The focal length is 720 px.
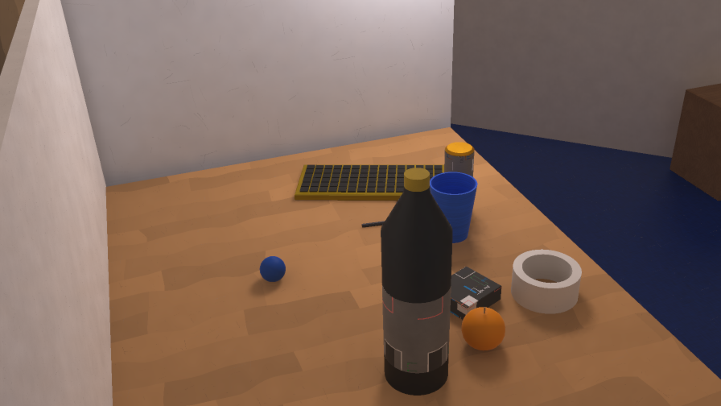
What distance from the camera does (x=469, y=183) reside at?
4.143 feet

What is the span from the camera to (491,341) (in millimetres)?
998

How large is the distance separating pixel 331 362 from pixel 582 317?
1.261 ft

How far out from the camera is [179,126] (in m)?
1.51

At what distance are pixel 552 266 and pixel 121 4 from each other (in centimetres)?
92.1

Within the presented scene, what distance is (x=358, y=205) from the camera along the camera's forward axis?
4.578ft

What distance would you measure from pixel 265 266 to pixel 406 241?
38.8 cm

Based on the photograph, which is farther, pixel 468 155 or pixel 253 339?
pixel 468 155

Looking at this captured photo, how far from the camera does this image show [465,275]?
3.738ft

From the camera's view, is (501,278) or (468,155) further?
(468,155)

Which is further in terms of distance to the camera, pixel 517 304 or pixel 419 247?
pixel 517 304

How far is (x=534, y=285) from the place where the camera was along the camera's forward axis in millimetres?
1076

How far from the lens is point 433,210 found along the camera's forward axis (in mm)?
845

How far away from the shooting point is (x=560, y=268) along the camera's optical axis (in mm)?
1143

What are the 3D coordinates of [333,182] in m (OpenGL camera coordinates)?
(-0.054, 0.041, -1.443)

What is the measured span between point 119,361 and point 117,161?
586mm

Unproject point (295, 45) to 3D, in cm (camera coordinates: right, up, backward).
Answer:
(-13.6, 33.0, -150.5)
